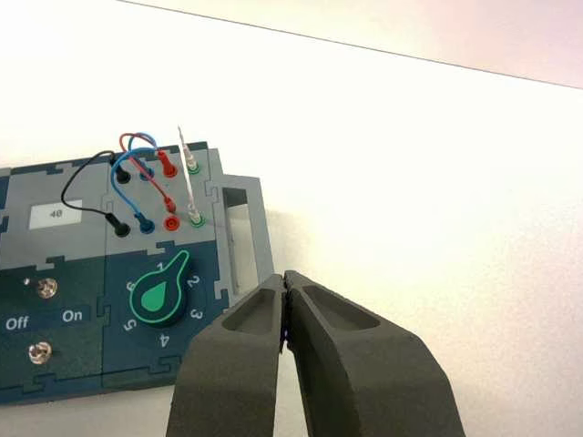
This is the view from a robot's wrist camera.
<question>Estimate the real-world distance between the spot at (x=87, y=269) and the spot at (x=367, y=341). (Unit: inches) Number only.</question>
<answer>12.2</answer>
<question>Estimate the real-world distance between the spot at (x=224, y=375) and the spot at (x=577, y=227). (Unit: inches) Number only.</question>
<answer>18.8</answer>
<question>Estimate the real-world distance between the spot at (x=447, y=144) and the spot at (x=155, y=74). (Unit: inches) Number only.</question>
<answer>14.5</answer>
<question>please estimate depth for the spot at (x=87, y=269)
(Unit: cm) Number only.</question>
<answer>32.5</answer>
